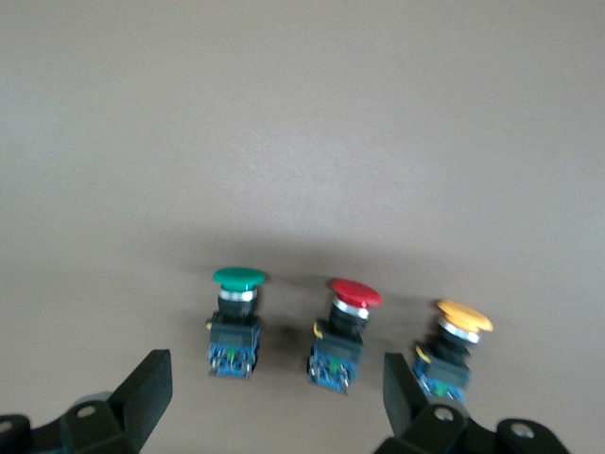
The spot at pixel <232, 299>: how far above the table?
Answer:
It's 27 mm up.
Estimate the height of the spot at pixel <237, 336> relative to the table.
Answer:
Its height is 27 mm.
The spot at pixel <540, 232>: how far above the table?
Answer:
It's 0 mm up.
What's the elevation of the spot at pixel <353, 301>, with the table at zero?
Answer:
Its height is 23 mm.
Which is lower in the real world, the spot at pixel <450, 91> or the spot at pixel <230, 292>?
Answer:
It's the spot at pixel <450, 91>.
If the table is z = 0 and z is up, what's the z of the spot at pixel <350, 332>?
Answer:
It's 22 mm up.
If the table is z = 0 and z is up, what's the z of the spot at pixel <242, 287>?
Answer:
Its height is 30 mm.
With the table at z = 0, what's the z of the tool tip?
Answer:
The tips are 131 mm up.
